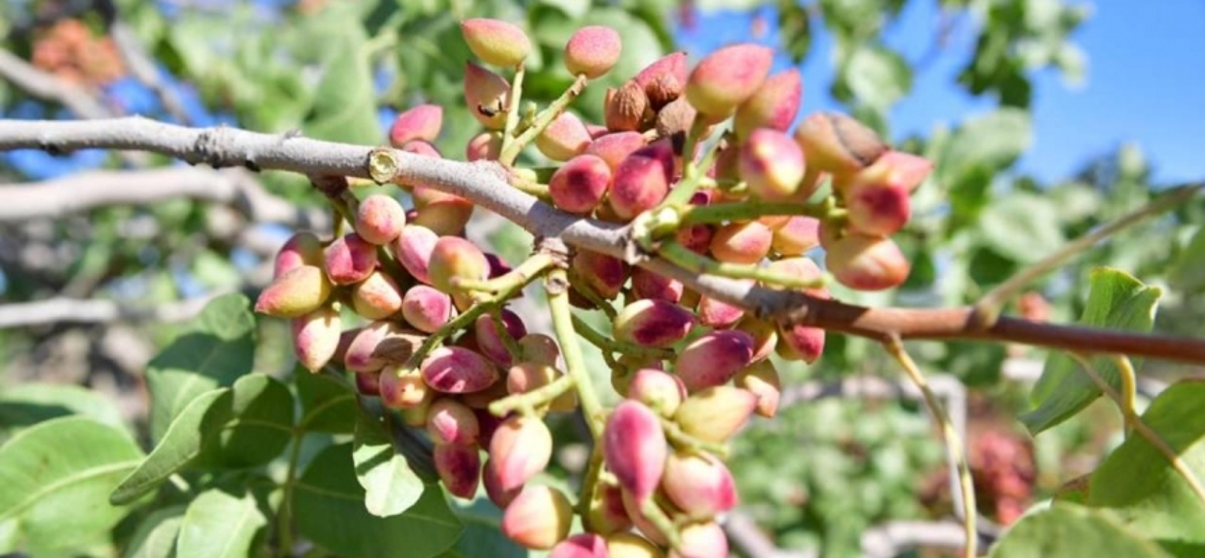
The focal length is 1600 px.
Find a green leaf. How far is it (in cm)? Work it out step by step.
Pixel: (1066, 371)
Endpoints: (1034, 433), (1137, 279)
Apparent span = sqrt((1137 - 1034)^2 + (433 - 279)^2) = 185 px
Real span ≈ 4.5 cm
Distance = focal length * real span / apparent span = 1600 * 4.5 / 185 = 38.9 cm
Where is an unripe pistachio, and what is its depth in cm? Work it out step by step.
Pixel: (635, 448)
Endpoints: (628, 399), (642, 501)
Apparent span = sqrt((642 - 628)^2 + (501 - 399)^2) = 103 px
Real span ≈ 2.0 cm
Distance = focal length * real span / apparent span = 1600 * 2.0 / 103 = 31.1 cm
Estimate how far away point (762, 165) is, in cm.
31.7
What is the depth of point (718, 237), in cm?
35.5
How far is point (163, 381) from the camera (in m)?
0.470
